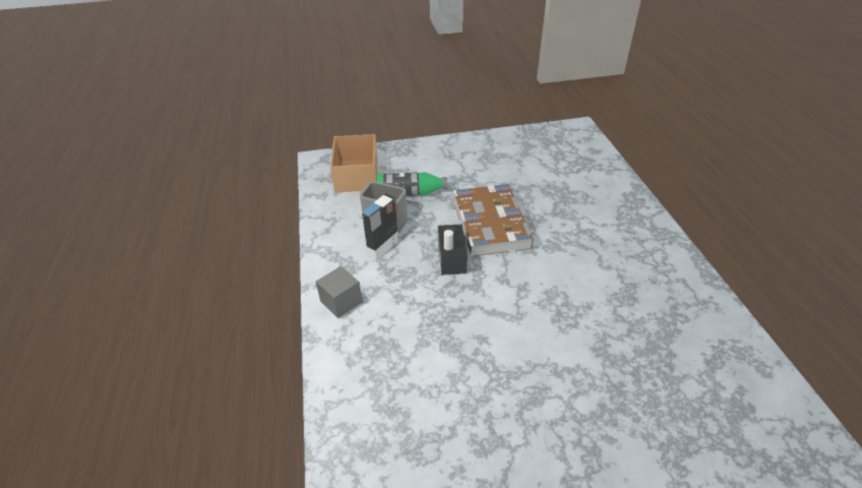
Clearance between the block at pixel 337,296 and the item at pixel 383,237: 9.3 cm
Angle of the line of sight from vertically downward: 47 deg
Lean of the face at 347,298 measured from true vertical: 0 deg
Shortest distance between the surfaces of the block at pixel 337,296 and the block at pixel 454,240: 17.2 cm
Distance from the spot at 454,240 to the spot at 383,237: 15.1 cm
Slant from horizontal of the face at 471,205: 0 deg
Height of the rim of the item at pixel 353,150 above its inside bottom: 7.2 cm
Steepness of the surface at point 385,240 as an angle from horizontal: 90 deg
